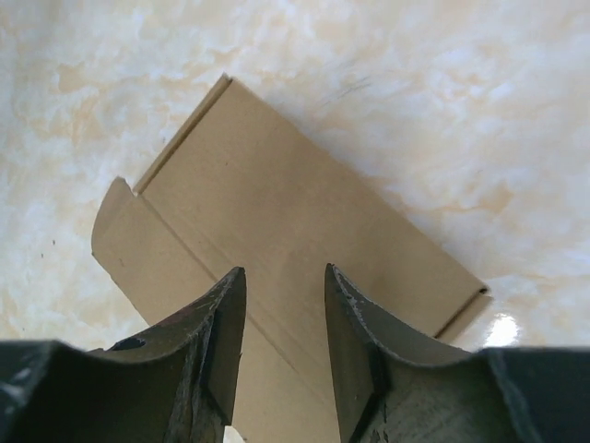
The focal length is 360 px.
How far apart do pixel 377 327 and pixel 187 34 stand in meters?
0.285

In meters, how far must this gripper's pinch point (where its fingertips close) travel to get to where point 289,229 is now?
0.042

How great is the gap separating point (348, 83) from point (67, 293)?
270 millimetres

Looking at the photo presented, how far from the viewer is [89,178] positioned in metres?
0.296

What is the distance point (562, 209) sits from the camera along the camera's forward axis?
19.9 cm

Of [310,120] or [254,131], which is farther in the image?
[310,120]

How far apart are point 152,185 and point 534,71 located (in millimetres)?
237

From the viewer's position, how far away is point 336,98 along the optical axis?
0.800ft

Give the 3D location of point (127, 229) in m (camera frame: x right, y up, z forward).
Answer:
(-0.101, -0.003, 0.218)

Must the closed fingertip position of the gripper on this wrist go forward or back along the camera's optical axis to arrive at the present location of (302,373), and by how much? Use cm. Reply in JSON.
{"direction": "forward", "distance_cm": 2.8}

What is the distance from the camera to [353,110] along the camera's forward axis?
0.239 metres

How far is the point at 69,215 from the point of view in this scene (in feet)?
0.976

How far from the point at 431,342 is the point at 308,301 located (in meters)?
0.108

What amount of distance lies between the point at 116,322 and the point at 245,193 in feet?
0.526

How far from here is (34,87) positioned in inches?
12.86

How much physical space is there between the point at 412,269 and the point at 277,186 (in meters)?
0.080

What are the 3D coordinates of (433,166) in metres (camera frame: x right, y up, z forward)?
(0.085, 0.036, 0.221)

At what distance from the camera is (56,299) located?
291mm

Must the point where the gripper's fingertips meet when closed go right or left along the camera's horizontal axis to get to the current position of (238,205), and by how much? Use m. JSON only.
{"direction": "left", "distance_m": 0.027}

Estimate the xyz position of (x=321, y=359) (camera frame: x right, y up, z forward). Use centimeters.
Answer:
(1.3, -6.5, 17.5)

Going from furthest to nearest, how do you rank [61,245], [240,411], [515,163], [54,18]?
[54,18] > [61,245] > [515,163] > [240,411]

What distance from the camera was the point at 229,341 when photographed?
0.101 metres

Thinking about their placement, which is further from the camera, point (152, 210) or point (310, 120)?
point (310, 120)

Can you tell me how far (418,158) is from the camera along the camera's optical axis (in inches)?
8.83

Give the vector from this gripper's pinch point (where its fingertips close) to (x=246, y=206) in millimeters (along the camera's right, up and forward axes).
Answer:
(-22, 30, 47)

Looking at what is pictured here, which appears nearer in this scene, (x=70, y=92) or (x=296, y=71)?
(x=296, y=71)

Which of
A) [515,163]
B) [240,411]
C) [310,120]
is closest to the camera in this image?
[240,411]
